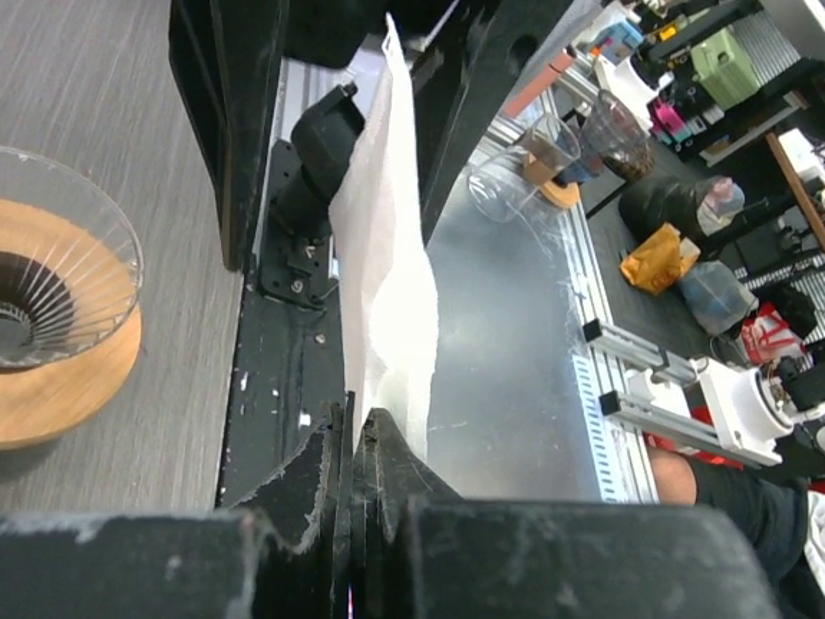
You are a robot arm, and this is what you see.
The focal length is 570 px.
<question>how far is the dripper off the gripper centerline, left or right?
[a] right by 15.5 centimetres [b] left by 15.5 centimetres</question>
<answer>b</answer>
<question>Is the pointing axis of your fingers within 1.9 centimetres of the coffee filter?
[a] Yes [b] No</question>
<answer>b</answer>
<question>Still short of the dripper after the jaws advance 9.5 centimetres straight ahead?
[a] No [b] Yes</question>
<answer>b</answer>
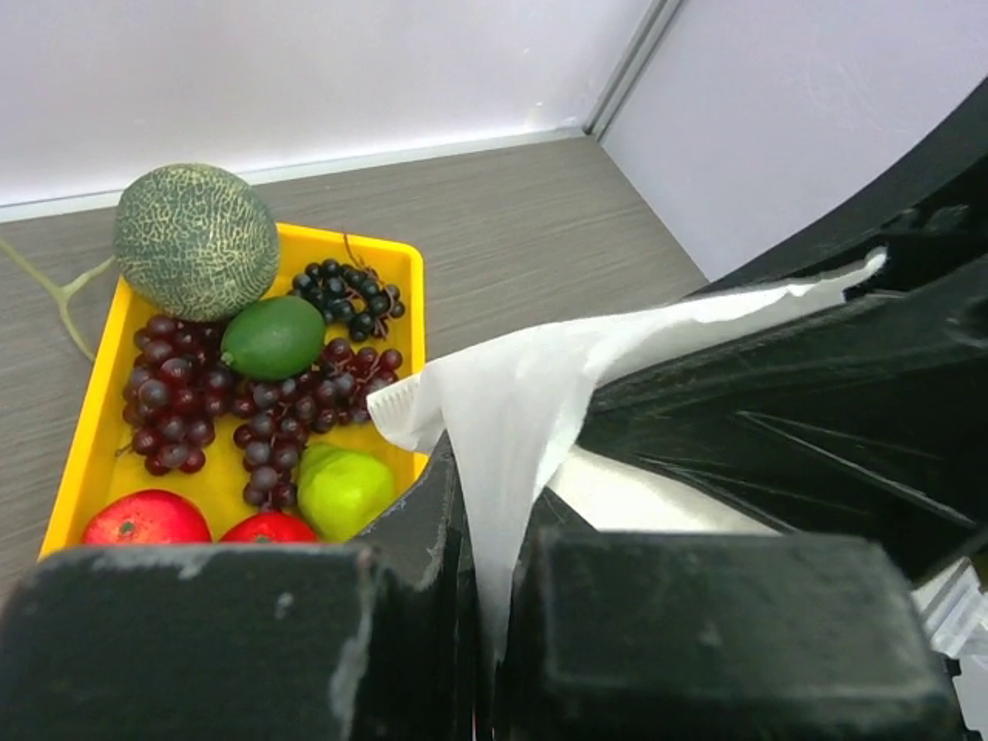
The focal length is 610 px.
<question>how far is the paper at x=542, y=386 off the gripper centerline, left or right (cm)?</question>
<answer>Right by 1.2 centimetres</answer>
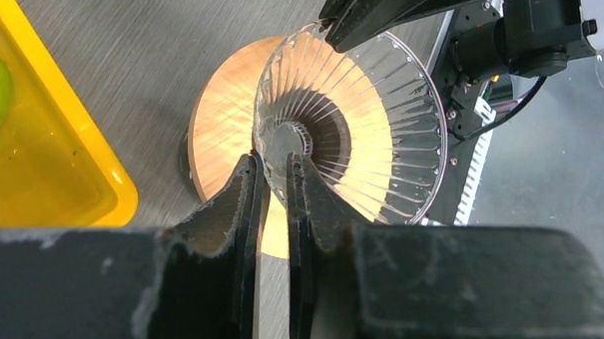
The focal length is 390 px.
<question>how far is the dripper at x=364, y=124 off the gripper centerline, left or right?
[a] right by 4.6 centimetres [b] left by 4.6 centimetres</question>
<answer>a</answer>
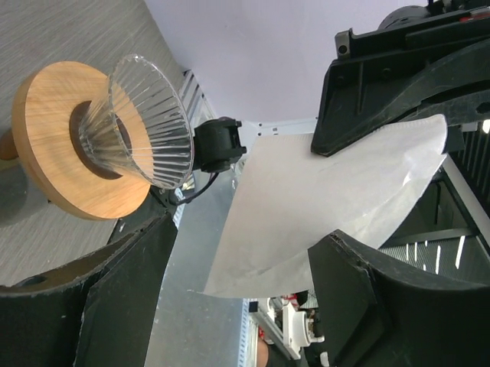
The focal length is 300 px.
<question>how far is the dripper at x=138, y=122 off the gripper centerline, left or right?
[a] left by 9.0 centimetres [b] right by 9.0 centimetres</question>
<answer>a</answer>
